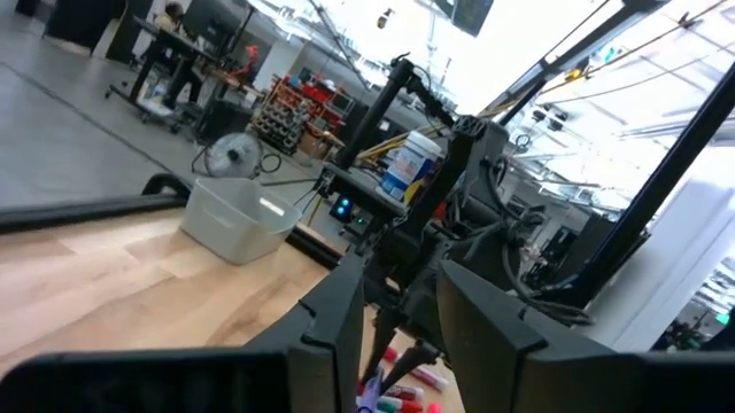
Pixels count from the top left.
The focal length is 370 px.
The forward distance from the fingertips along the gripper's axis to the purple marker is 253 millimeters.
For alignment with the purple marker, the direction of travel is left.
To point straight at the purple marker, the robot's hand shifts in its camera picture down.
